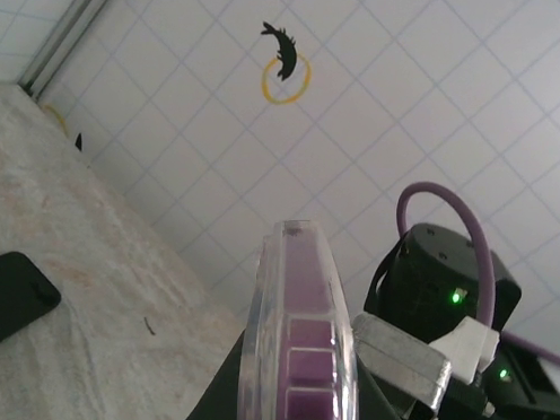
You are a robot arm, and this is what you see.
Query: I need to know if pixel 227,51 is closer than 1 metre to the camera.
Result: yes
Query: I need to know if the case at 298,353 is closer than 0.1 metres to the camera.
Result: yes
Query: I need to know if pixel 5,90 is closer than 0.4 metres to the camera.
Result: no
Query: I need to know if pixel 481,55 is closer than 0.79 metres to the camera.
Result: yes
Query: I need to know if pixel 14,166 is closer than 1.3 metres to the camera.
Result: yes
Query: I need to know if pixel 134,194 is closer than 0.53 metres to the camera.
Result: no
